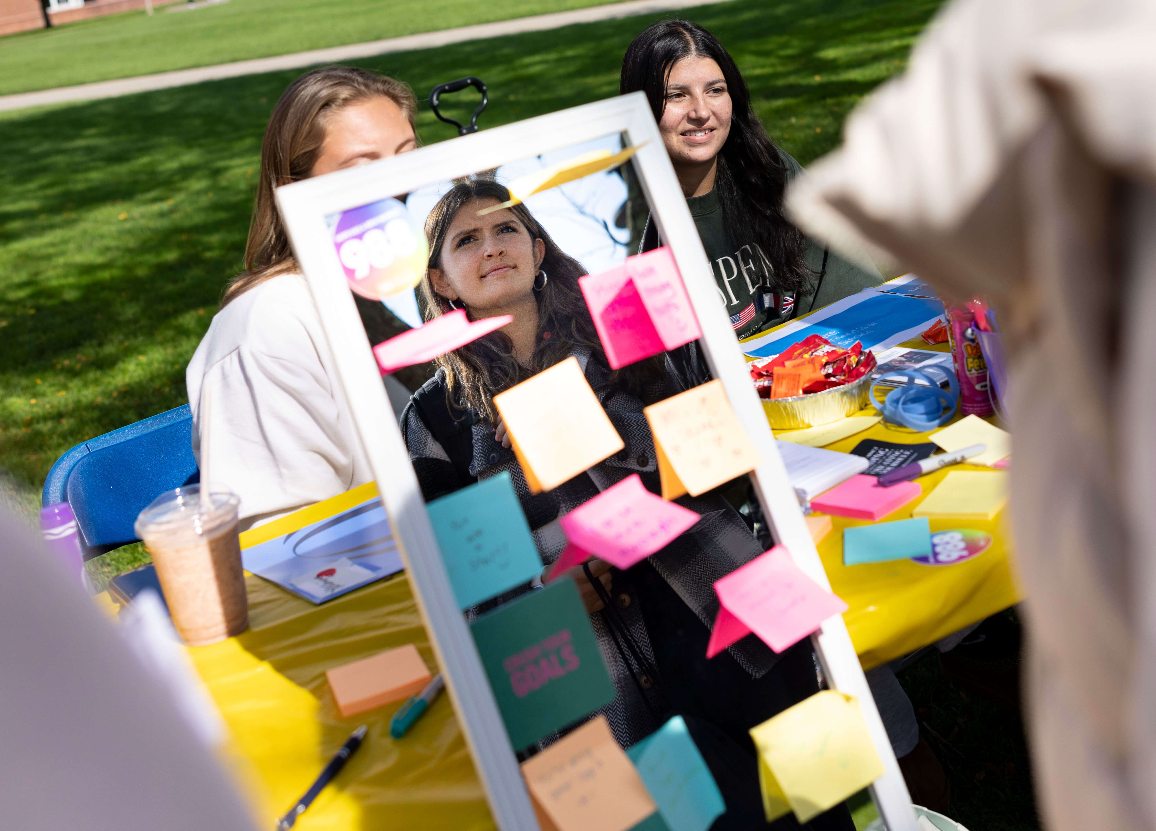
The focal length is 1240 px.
- required jaw opening for the pink sticky note at 770,603: 69 millimetres
- true width of the yellow sticky note at 556,425: 74 millimetres
- the clear plastic cup at 198,562 end-to-end length: 132 millimetres
- the pink sticky note at 770,603 depth from viewpoint: 871 millimetres
